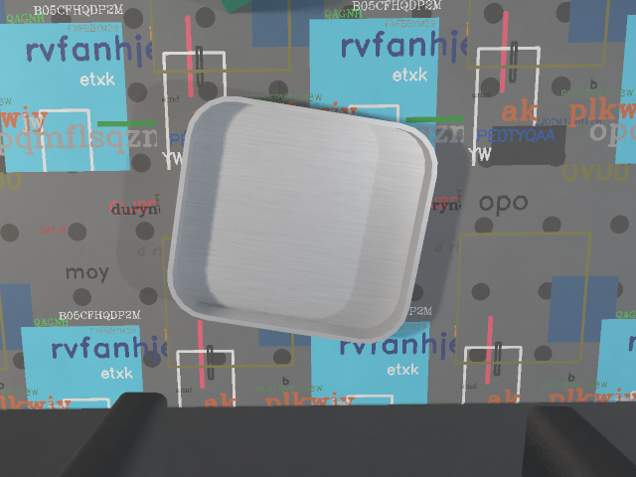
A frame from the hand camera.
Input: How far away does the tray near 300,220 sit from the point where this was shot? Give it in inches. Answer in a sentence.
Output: Seen from the camera, the tray near 300,220 lies at a depth of 16.6 inches.
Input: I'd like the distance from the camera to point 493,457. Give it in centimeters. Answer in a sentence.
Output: The range from the camera to point 493,457 is 147.0 centimeters.
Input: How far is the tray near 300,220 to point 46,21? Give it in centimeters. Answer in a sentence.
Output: The distance of the tray near 300,220 from point 46,21 is about 19.7 centimeters.
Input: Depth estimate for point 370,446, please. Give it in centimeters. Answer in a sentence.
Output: Point 370,446 has a depth from the camera of 144.9 centimeters.
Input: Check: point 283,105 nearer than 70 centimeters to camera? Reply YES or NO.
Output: YES
